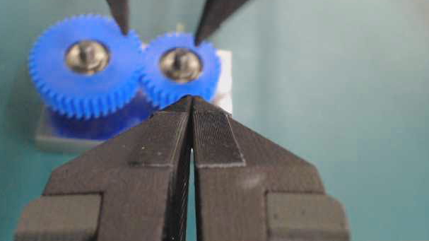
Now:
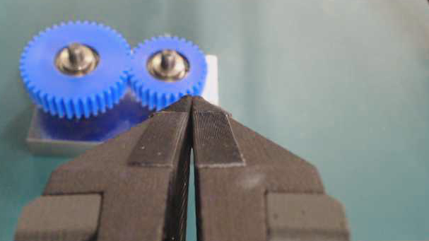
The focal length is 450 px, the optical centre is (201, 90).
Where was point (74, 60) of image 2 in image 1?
[85, 58]
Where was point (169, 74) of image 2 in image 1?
[181, 74]
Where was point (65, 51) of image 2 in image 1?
[76, 48]
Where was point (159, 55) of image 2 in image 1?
[172, 54]
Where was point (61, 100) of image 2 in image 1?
[71, 98]
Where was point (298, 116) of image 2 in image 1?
[313, 118]
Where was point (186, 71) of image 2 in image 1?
[199, 71]
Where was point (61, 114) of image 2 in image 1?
[70, 113]
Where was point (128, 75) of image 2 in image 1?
[139, 74]
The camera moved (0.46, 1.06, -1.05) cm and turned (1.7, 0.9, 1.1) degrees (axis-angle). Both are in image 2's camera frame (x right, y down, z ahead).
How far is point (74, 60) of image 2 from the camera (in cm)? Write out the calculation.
Match in image 1: (85, 58)
Lens distortion: small
Without the rotation = (85, 58) rotated by (-1.7, -0.9, -1.1) degrees = (77, 74)
Shift in y = 74 − 60 = 14 px
Pixels from centre = 74 − 90 = -16 px
Depth = (focal length × move down − pixels from centre × move ahead) / shift = (450 × 1.06 − (-16) × (-1.05)) / 14 = (477 − 16.8) / 14 = 460.2 / 14 = 32.9 cm
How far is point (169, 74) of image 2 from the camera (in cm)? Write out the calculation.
Match in image 1: (181, 74)
Lens distortion: small
Without the rotation = (181, 74) rotated by (-1.7, -0.9, -1.1) degrees = (174, 88)
Shift in y = 88 − 74 = 14 px
Pixels from centre = 88 − 90 = -2 px
Depth = (focal length × move down − pixels from centre × move ahead) / shift = (450 × 1.06 − (-2) × (-1.05)) / 14 = (477 − 2.1) / 14 = 474.9 / 14 = 33.9 cm
